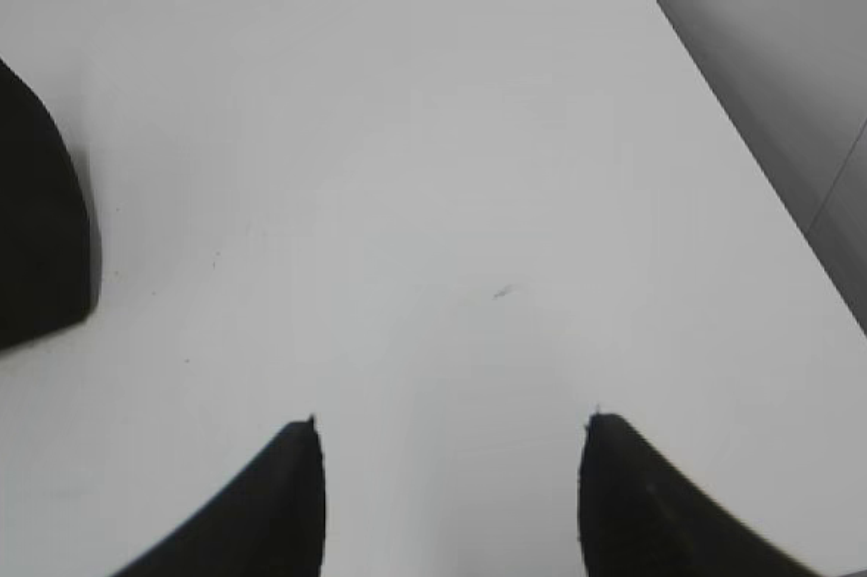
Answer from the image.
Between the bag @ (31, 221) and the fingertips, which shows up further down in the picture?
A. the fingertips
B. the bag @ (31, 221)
A.
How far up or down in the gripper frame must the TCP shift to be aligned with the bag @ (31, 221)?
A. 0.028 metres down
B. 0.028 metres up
A.
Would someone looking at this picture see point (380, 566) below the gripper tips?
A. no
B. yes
B.
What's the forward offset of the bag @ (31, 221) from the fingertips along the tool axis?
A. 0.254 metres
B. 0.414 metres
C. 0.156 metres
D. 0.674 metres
A.
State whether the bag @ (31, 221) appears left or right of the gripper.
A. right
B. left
B.
